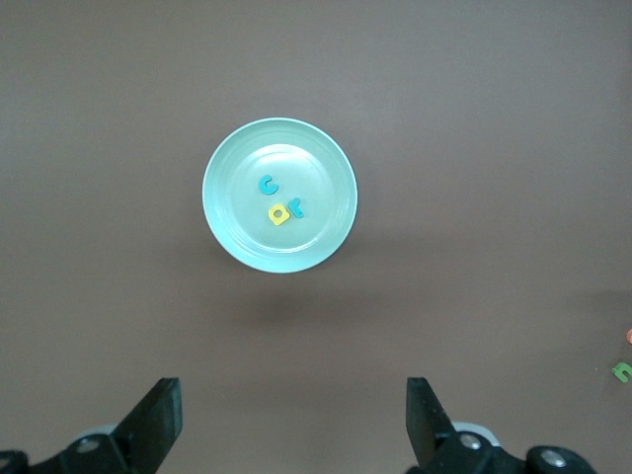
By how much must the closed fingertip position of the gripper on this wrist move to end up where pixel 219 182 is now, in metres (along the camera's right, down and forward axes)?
(-0.118, -0.139, 0.329)

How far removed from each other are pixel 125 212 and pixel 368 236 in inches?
12.99

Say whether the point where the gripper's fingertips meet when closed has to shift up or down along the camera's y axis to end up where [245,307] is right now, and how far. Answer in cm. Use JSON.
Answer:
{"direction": "down", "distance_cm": 3.1}

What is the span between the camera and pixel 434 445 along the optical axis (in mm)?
114

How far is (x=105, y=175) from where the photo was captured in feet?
1.66

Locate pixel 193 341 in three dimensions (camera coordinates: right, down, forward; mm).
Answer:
(-181, 143, 548)

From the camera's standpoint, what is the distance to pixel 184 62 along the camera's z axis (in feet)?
1.57

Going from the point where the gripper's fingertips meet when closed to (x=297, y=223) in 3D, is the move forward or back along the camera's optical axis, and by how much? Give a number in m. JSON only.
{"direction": "forward", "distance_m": 0.347}

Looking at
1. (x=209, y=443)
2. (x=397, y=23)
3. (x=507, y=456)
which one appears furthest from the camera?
(x=209, y=443)

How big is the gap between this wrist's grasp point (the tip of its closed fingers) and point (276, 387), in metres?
0.43

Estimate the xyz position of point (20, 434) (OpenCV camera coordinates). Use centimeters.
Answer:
(-45.1, 29.1, 57.5)

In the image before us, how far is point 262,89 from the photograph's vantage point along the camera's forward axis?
486 mm

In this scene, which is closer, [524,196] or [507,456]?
[507,456]

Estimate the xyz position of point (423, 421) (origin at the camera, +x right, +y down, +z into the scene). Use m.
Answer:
(0.034, 0.059, 0.124)

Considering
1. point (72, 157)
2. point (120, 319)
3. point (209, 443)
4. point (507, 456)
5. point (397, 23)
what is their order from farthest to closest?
point (209, 443)
point (120, 319)
point (72, 157)
point (397, 23)
point (507, 456)

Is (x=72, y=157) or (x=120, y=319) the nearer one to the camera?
(x=72, y=157)

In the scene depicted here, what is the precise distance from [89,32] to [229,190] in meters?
0.26

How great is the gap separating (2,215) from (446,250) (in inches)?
23.90

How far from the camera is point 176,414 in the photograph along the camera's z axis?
14.5 cm

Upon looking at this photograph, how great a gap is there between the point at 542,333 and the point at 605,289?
0.10 metres

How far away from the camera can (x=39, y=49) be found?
0.48 meters

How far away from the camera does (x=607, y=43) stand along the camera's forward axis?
475 millimetres

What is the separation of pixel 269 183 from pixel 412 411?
0.40m

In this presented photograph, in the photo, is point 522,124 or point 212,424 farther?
point 212,424

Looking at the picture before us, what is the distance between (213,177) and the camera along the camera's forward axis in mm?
487

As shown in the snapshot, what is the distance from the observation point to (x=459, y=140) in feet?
1.63

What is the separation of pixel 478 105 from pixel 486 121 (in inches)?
0.94
